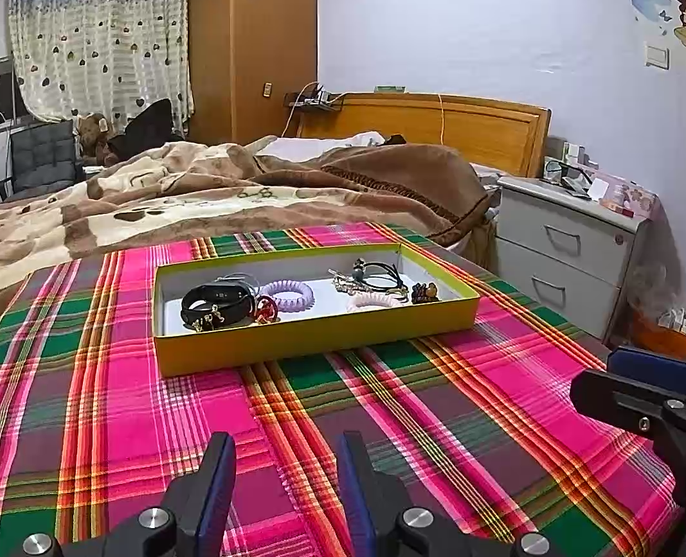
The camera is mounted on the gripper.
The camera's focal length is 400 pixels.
foreground pick, pixel <188, 297> vs pixel <224, 141> = Pixel <188, 297>.
estimated depth of pixel <34, 297> = 14.1 inches.
pixel <472, 79> distance to camera = 56.9 inches.
